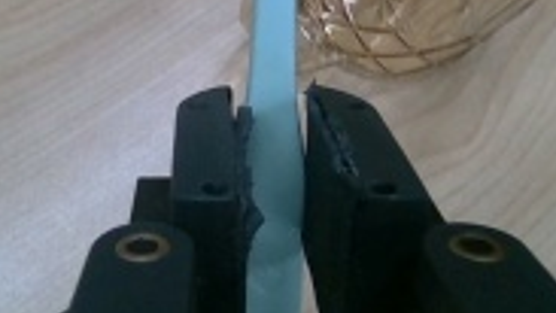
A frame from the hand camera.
<question>The surface at (x=28, y=232) — depth? Tell me briefly.</question>
<answer>201 mm or so.</answer>
<question>Depth to the light blue toothbrush near (x=274, y=16), please. Tell me briefly.</question>
<answer>I'd estimate 108 mm.</answer>
<question>What's the depth to the surface at (x=34, y=189)? Tell me briefly.</question>
<answer>The camera is 205 mm from the surface at (x=34, y=189).</answer>
<question>How far from the camera would you say the surface at (x=442, y=196) is? Tell me briefly.</question>
<answer>About 232 mm from the camera.</answer>
<question>Depth estimate for the surface at (x=432, y=132), please. Tell me briefly.</question>
<answer>Roughly 237 mm from the viewpoint.</answer>
<question>Find the depth of the surface at (x=265, y=13). Tell me briefly.</question>
<answer>Looks like 108 mm.</answer>
